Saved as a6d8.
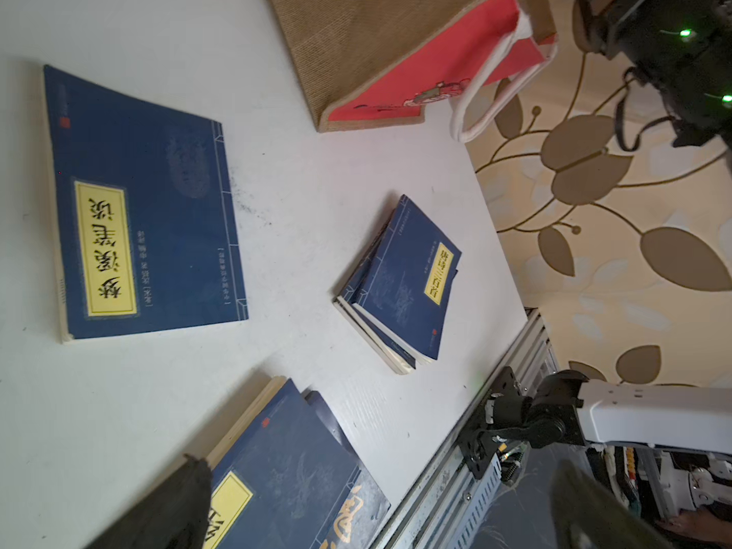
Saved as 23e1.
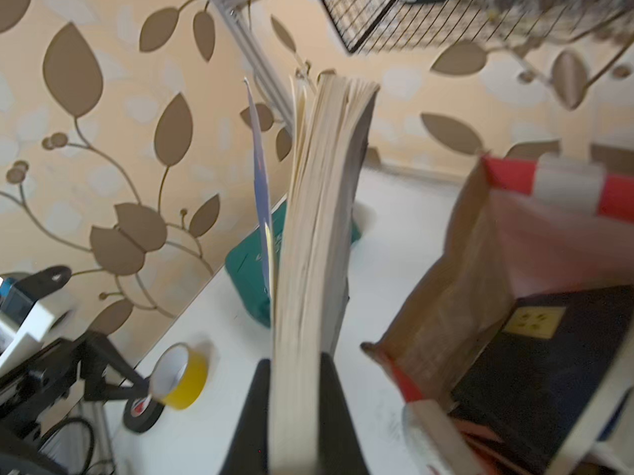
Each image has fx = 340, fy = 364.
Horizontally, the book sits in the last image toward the right.
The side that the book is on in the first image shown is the left.
